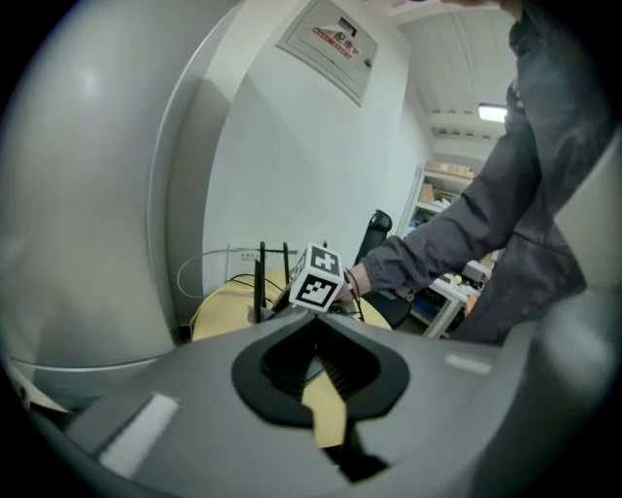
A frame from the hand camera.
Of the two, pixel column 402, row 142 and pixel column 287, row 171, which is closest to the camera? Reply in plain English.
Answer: It looks like pixel column 287, row 171 is nearer.
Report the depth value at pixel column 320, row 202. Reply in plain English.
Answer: Looks like 26.1 inches.
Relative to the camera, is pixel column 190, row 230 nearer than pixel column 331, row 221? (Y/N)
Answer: Y.
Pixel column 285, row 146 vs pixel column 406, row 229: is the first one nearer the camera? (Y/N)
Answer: Y.
